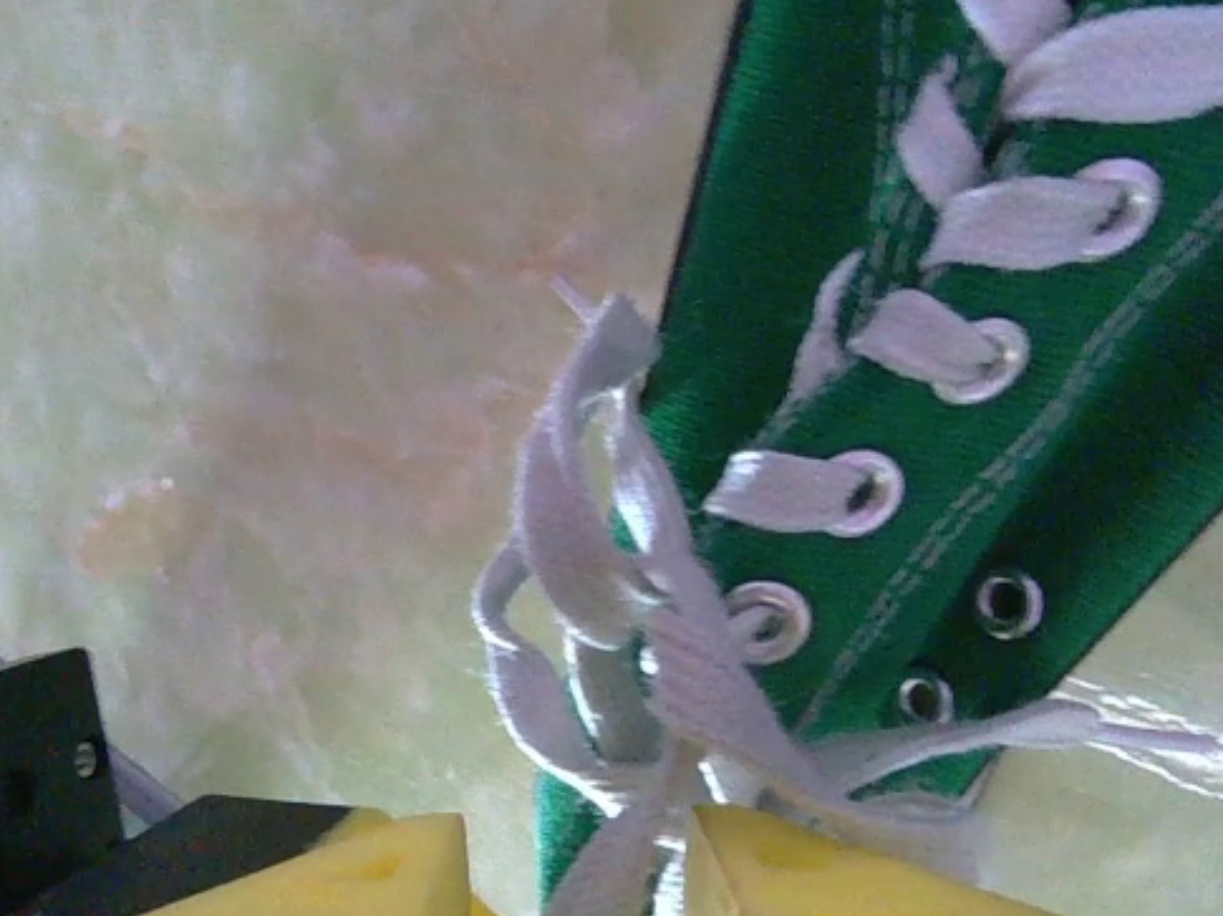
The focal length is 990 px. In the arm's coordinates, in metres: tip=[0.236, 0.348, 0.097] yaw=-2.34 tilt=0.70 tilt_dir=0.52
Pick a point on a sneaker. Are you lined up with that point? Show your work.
Sneaker: pixel (1120, 369)
Spot straight below the gripper: (596, 840)
Gap right in the image: about 0.033 m
Gap up in the image: about 0.043 m
Image right, in the arm's axes = (cos(yaw), sin(yaw)) = (cos(-2.34), sin(-2.34)) = (-0.696, -0.718)
Image up, in the arm's axes = (-sin(yaw), cos(yaw)) = (0.718, -0.696)
Move = gap right * image right + gap up * image up = 0.033 * (-0.696, -0.718) + 0.043 * (0.718, -0.696) = (0.008, -0.054) m
Target = tip + move = (0.236, 0.348) + (0.008, -0.054) = (0.244, 0.294) m
Length of the move = sqrt(0.008^2 + (-0.054)^2) = 0.055 m
Lined up (within 0.02 m)? 0.055 >= 0.02, so no
